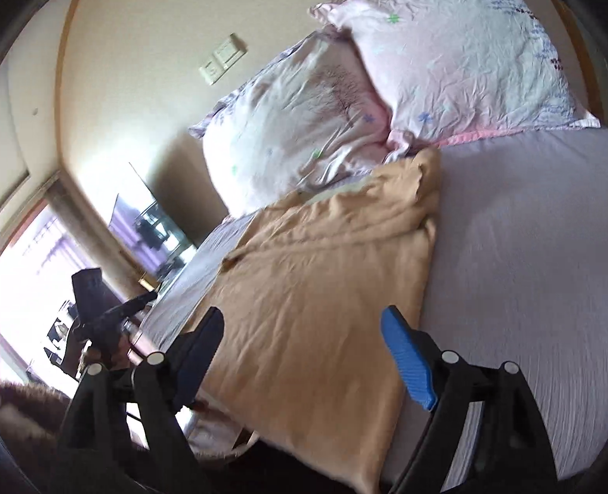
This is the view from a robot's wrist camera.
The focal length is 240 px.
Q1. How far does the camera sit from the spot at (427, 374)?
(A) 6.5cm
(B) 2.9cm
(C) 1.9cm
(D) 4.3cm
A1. (A)

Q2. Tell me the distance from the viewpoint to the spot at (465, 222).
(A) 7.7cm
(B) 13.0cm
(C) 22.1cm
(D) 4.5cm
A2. (C)

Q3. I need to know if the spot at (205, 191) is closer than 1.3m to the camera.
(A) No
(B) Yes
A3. (B)

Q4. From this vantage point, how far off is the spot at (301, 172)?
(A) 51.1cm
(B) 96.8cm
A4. (A)

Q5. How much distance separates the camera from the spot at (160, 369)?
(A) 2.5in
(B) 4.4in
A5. (A)

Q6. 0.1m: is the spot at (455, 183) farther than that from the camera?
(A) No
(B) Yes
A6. (B)

